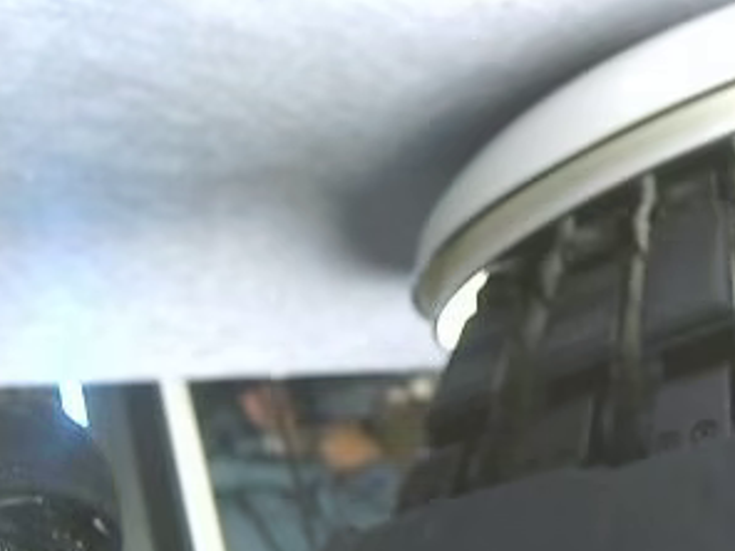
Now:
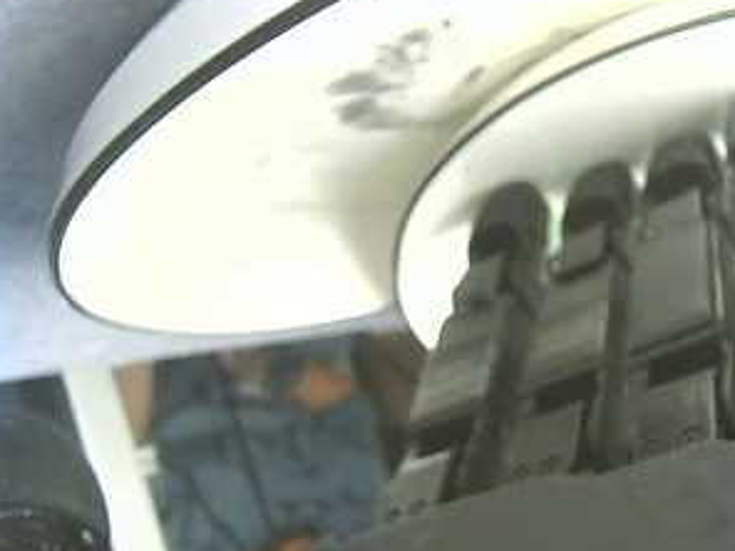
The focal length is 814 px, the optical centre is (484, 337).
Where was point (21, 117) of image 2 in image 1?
[426, 149]
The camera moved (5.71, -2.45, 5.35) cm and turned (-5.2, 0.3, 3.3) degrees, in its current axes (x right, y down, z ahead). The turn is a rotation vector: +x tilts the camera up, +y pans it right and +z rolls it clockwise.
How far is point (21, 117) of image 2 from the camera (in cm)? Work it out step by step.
In image 1: (426, 149)
Lens distortion: small
With the camera's turn undone = (426, 149) rotated by (5.2, -0.3, -3.3) degrees = (407, 73)
Disparity in x = 407 - 21 = 386 px
Pixels from centre = 407 - 484 = -77 px
Depth = (focal length * move right - pixels from centre * move ahead) / disparity = (814 * 5.71 - (-77) * 5.35) / 386 = (4647.94 - (-411.95)) / 386 = 5059.89 / 386 = 13.1 cm
